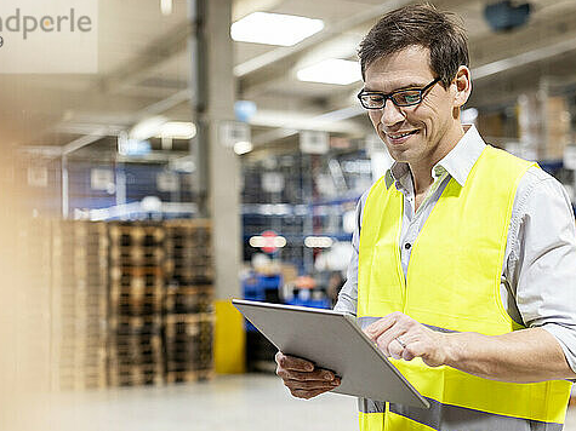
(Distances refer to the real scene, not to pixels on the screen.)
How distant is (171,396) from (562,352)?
7.58 m

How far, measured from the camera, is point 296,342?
56.1 inches

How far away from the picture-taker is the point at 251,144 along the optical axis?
1320cm

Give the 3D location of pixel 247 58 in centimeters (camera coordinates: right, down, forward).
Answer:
(-54, -214, 1068)

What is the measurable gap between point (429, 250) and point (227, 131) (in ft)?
28.4

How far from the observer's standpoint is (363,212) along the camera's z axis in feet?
5.74

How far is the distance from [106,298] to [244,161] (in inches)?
187

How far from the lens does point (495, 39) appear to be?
39.4ft

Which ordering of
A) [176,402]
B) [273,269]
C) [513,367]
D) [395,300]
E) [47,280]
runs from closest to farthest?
[513,367]
[395,300]
[47,280]
[176,402]
[273,269]

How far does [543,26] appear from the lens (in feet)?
38.5

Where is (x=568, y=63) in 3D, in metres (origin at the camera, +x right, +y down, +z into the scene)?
(5.06, -2.75, 14.25)

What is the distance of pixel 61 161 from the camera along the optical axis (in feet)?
7.01

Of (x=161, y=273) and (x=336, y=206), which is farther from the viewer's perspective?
(x=336, y=206)

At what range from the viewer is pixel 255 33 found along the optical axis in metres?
10.4

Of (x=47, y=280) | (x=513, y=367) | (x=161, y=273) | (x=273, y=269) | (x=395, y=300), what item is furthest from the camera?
(x=273, y=269)

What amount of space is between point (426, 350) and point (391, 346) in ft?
0.19

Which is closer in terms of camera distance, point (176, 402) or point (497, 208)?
point (497, 208)

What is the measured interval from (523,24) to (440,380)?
992 centimetres

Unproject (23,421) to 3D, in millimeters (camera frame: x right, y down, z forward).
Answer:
(-621, 486, 1828)

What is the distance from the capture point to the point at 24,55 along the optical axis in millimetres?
1922

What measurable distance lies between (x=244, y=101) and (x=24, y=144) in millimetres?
9946

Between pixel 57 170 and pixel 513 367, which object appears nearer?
pixel 513 367

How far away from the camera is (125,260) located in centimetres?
956
